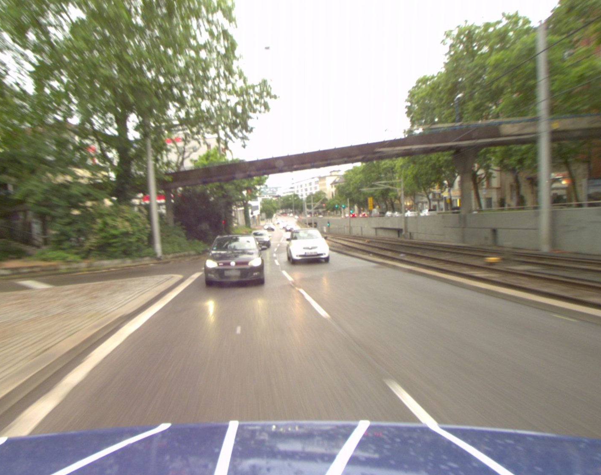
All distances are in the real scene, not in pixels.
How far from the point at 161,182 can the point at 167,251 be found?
19.2ft

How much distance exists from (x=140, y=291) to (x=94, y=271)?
8104 millimetres

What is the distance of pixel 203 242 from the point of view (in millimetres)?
25335

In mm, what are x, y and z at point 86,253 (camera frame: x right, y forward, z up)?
(-9838, 16197, -727)

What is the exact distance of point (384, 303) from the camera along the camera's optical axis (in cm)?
854

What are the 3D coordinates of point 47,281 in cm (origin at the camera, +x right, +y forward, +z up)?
(-997, 1369, -175)

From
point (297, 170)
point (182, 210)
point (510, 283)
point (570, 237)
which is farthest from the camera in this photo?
point (182, 210)

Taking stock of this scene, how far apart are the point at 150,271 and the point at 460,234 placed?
2023 cm

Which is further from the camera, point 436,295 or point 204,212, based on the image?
point 204,212

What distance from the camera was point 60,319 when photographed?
631 centimetres

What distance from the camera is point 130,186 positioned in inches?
798

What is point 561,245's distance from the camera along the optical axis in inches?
725

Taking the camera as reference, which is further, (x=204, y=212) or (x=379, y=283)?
(x=204, y=212)

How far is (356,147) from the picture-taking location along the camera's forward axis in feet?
80.6

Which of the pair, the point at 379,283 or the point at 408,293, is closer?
the point at 408,293

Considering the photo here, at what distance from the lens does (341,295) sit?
9.49 m

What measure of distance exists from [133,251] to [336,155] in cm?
1346

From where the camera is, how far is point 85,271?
600 inches

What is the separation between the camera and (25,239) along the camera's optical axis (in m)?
24.4

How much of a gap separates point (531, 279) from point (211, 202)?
2157cm

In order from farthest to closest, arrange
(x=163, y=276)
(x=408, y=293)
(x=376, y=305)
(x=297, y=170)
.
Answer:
(x=297, y=170) → (x=163, y=276) → (x=408, y=293) → (x=376, y=305)

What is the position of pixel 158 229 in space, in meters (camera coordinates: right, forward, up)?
(-7.68, 19.58, 0.46)

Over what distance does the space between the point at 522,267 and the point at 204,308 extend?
12053 mm
